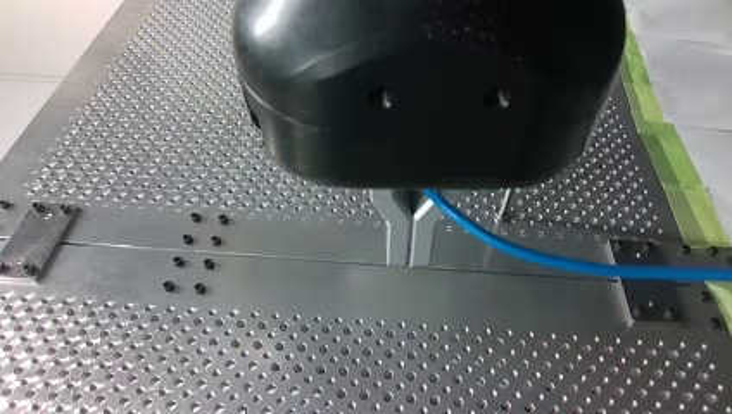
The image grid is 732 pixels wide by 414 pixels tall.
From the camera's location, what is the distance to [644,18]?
88.9 cm

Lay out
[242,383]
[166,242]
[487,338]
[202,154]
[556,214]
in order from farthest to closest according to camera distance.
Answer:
[202,154], [556,214], [166,242], [487,338], [242,383]

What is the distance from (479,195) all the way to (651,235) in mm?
189

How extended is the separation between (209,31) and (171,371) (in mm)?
568

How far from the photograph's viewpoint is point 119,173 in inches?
24.23

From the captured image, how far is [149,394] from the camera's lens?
44.5cm

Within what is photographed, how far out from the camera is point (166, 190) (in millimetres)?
599

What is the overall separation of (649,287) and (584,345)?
0.343 ft

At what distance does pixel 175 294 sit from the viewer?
51.0cm

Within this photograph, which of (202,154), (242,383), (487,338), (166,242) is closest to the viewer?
(242,383)

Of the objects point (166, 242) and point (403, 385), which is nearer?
point (403, 385)

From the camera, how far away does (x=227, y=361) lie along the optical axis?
46.6cm

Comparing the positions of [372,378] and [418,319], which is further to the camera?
[418,319]

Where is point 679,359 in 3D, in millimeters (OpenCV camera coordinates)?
(279, 124, 477)

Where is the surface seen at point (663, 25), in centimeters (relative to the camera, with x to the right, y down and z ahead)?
(48.8, -33.2, 88.0)

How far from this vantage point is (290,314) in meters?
0.50

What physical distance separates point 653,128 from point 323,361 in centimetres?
53.3

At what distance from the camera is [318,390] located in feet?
1.49

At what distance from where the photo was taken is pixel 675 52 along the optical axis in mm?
828

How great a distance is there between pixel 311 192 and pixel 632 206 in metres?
0.37

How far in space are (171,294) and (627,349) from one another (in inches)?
16.99

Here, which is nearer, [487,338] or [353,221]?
[487,338]

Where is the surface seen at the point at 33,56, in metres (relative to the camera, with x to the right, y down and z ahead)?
(-1.118, -0.554, 1.734)
